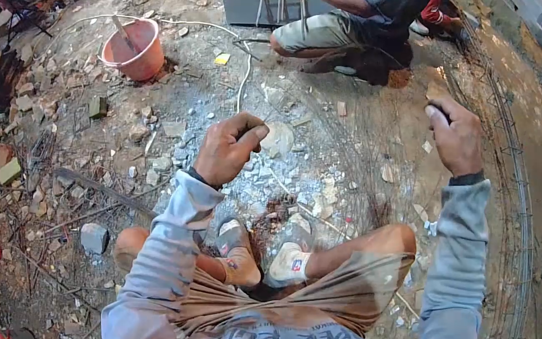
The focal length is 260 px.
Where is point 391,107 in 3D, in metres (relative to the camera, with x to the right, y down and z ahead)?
(0.578, -0.294, 1.107)

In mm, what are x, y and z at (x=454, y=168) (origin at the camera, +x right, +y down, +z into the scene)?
(237, -3, 269)

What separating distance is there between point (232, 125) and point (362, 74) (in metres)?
1.04

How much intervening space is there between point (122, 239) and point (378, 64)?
132.3 centimetres

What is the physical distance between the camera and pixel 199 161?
0.33 m

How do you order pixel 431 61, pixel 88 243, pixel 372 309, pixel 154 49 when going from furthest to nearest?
1. pixel 431 61
2. pixel 154 49
3. pixel 88 243
4. pixel 372 309

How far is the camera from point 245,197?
2.908 feet

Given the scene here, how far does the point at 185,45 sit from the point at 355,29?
0.81 m

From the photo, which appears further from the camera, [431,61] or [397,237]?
[431,61]

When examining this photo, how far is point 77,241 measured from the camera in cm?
75.1

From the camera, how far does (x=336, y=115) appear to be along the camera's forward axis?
1056 millimetres

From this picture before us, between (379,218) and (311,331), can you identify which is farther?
(379,218)

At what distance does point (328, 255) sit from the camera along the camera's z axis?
24.65 inches

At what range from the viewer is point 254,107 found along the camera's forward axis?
1.02m

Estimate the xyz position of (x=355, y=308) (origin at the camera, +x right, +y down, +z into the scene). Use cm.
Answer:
(18.9, 29.5, 47.4)

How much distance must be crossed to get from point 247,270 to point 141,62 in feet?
3.01

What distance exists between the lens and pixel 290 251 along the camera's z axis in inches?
29.04

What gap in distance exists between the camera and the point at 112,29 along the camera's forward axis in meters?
1.28

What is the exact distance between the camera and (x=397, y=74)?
1185 mm

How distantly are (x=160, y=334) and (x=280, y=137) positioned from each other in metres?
0.82

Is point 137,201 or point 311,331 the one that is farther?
point 137,201

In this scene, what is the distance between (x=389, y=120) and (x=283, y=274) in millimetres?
816

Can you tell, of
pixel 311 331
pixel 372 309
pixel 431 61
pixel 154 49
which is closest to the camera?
pixel 311 331
